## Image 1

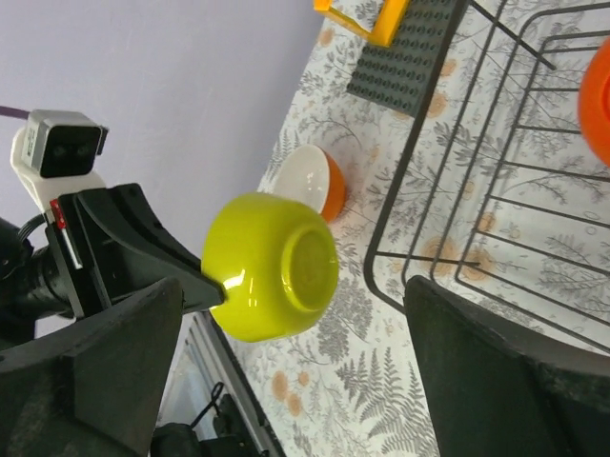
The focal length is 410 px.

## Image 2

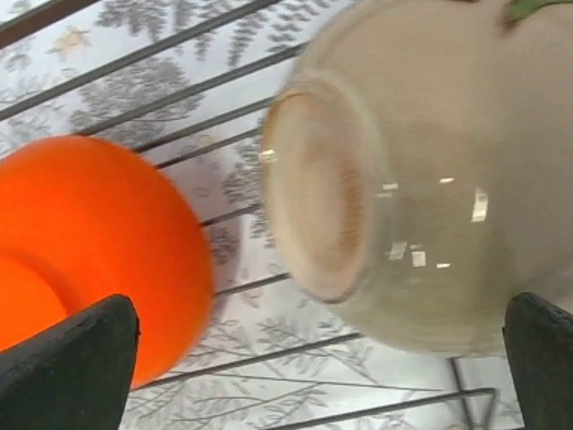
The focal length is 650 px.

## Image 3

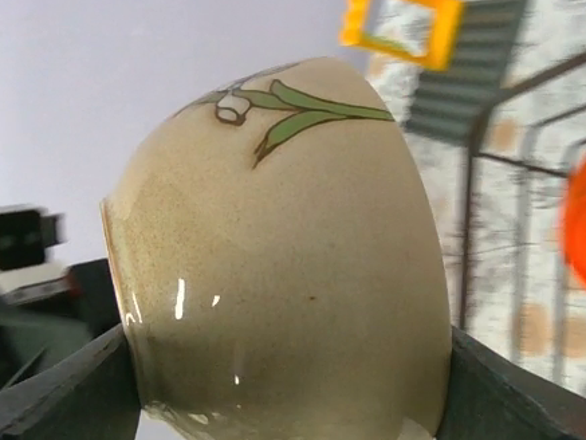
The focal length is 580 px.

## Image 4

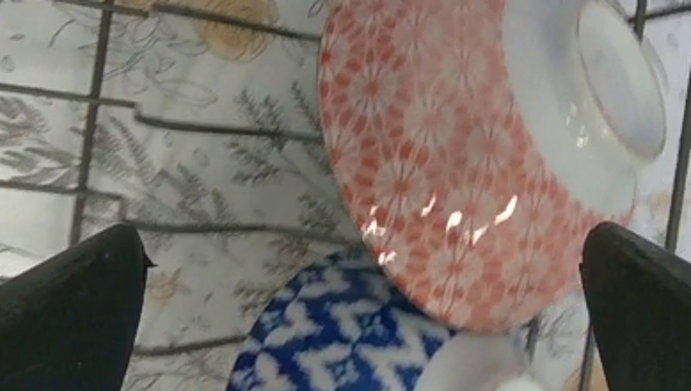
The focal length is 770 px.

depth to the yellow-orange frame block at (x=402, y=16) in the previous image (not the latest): 67.1 cm
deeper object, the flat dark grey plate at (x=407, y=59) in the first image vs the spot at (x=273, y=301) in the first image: the flat dark grey plate at (x=407, y=59) in the first image
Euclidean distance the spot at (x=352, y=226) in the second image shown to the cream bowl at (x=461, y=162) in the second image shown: 3.3 cm
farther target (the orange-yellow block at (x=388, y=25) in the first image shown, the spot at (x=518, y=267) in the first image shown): the orange-yellow block at (x=388, y=25) in the first image shown
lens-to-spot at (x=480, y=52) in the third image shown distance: 51.5 cm
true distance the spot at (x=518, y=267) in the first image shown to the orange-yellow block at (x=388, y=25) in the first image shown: 32.0 cm
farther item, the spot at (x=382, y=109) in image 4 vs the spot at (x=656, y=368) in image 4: the spot at (x=382, y=109) in image 4
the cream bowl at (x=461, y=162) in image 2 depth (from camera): 13.8 cm
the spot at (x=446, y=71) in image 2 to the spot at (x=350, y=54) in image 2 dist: 2.4 cm
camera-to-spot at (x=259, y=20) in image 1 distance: 64.1 cm
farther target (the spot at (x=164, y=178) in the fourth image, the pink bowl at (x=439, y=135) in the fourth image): the spot at (x=164, y=178) in the fourth image
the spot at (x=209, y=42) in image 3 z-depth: 71.4 cm
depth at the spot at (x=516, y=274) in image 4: 19.9 cm
